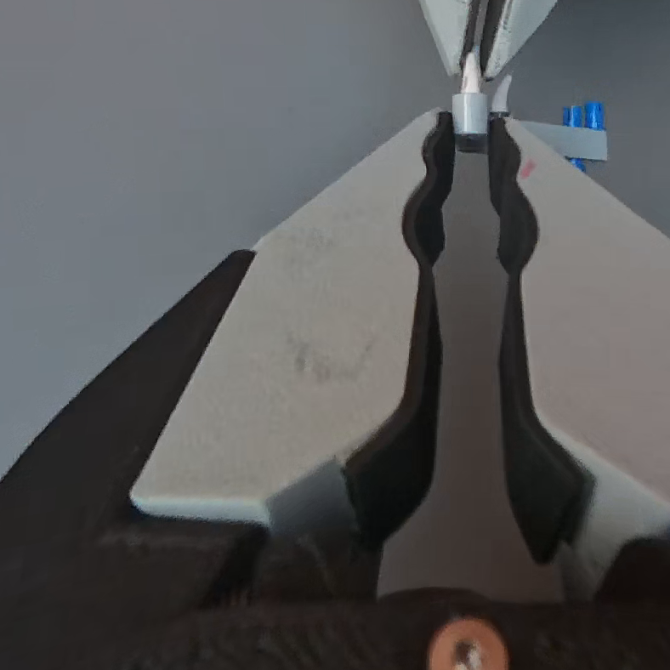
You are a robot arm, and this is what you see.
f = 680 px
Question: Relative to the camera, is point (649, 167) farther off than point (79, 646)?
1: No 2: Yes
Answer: 2

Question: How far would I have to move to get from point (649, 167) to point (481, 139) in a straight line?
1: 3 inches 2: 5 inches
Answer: 2

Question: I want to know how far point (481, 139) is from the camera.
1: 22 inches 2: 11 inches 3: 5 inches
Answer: 3

